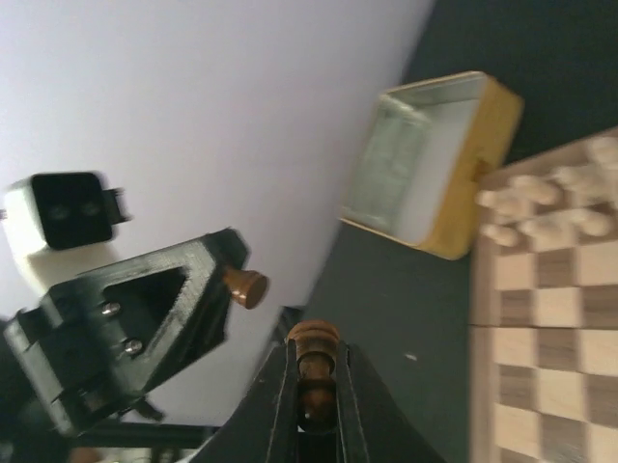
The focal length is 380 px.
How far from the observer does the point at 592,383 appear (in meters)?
0.239

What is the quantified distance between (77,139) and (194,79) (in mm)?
182

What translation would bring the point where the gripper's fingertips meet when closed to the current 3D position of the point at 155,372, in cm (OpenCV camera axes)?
(-7.2, 3.2, 8.0)

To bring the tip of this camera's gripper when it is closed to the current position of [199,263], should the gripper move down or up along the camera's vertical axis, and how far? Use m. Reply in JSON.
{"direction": "up", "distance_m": 0.020}

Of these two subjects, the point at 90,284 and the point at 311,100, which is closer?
the point at 90,284

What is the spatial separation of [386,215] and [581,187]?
0.932ft

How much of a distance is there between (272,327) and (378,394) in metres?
0.679

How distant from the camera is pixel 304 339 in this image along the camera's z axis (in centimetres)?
10.2

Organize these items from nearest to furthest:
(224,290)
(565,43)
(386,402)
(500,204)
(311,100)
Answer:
(386,402) → (224,290) → (500,204) → (565,43) → (311,100)

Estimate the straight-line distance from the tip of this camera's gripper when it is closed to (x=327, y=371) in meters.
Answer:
0.004

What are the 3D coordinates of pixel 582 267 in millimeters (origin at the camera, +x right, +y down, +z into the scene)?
(195, 25, 262)

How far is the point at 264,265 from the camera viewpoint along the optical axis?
675mm

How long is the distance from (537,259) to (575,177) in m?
0.071

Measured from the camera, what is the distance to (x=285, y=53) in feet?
1.897

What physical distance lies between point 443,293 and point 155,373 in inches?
12.08

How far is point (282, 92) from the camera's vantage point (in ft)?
1.948

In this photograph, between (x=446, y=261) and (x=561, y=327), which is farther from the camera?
(x=446, y=261)

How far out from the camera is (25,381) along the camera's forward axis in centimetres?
22.4

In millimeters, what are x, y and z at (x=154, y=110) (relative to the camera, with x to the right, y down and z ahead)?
(-217, -176, 540)

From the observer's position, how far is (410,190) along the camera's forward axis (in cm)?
49.9

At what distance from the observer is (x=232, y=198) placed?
61.8 cm

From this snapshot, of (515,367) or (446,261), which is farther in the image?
(446,261)

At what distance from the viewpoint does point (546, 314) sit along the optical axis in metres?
0.275

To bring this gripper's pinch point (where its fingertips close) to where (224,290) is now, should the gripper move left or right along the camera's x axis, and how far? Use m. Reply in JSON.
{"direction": "left", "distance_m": 0.041}

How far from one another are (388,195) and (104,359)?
0.426 meters

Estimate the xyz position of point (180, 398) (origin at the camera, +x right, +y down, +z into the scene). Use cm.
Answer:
(-23.4, 31.2, 70.4)

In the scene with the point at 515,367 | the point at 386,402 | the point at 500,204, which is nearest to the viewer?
the point at 386,402
